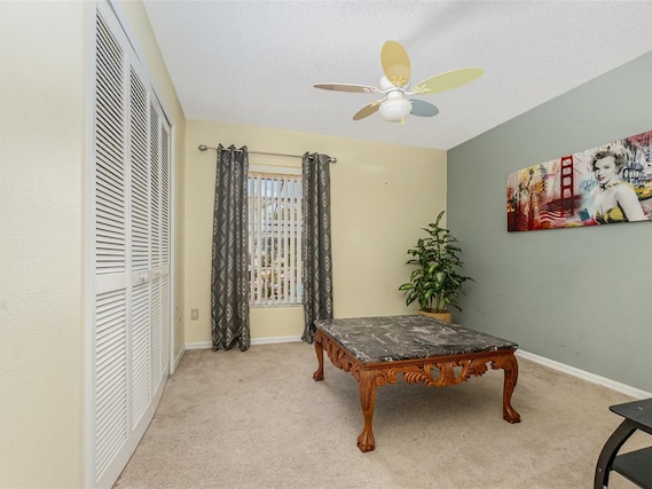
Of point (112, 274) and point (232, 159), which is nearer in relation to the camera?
point (112, 274)

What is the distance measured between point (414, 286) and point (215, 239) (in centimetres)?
243

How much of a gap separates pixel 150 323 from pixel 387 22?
2.41 m

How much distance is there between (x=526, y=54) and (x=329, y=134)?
2229 mm

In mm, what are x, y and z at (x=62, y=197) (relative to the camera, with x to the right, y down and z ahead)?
(-786, -140, 1006)

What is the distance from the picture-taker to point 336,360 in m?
2.16

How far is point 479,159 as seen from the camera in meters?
3.92

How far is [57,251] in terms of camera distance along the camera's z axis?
985 mm

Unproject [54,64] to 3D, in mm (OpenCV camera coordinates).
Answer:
(-770, -511, 957)

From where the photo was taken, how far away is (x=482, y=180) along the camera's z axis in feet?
12.7

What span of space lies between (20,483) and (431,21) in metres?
2.72

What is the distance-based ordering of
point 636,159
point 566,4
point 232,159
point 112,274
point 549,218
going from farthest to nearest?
point 232,159 > point 549,218 > point 636,159 > point 566,4 > point 112,274

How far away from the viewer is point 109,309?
1.42m

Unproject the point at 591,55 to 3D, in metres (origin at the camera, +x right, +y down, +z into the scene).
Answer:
(1.96, -1.39, 2.33)

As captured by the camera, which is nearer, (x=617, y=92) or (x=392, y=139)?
(x=617, y=92)

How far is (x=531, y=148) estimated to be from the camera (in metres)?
3.20

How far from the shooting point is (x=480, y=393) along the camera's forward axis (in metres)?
2.39

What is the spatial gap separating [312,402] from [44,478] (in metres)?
1.61

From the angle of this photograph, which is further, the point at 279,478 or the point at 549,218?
the point at 549,218

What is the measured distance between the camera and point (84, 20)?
112 centimetres

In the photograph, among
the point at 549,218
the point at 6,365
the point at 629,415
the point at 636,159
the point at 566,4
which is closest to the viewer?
the point at 6,365

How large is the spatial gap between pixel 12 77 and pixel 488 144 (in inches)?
160

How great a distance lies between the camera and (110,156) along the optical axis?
4.72 ft
